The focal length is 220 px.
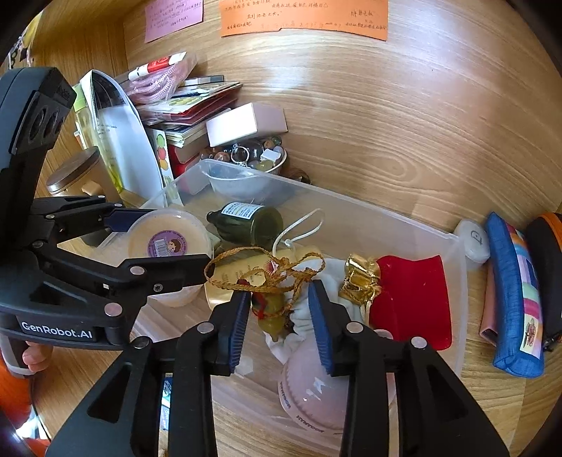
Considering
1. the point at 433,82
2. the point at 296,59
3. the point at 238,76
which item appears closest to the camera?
the point at 433,82

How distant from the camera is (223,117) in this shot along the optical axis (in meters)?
0.21

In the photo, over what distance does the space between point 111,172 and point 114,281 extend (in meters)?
0.35

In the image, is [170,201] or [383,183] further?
[383,183]

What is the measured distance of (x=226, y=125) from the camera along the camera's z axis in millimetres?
216

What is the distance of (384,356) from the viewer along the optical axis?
2.52 inches

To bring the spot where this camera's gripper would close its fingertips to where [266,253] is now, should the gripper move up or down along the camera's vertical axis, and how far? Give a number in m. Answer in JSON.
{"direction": "up", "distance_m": 0.021}

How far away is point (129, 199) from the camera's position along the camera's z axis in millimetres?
297

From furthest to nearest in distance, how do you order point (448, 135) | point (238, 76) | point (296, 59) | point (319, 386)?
point (238, 76) > point (296, 59) > point (448, 135) > point (319, 386)

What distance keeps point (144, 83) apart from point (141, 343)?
0.30 m

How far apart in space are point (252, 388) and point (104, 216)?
169mm

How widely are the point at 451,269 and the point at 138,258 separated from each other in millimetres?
200

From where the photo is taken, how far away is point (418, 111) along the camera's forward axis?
0.17 m

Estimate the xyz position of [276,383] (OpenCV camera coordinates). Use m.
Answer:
(-0.001, 0.113, 0.136)

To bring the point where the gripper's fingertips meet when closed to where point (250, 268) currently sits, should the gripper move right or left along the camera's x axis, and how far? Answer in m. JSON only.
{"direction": "left", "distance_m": 0.023}

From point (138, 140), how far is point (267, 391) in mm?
301

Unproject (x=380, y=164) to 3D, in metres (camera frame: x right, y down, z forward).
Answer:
(0.127, -0.085, 0.236)

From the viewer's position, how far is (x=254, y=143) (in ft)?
0.80

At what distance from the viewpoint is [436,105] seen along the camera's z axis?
155 millimetres

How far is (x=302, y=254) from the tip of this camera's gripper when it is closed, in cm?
5.9

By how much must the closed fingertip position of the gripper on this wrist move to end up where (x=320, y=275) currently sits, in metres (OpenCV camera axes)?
(0.026, -0.010, 0.006)

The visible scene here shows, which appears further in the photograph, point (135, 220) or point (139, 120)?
point (139, 120)

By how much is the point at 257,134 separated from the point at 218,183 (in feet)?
0.23

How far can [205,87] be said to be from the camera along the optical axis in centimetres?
21.0

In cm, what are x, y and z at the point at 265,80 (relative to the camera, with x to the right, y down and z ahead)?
(-1.5, -19.4, 22.6)

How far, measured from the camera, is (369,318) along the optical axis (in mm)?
116

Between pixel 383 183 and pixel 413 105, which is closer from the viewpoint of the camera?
pixel 413 105
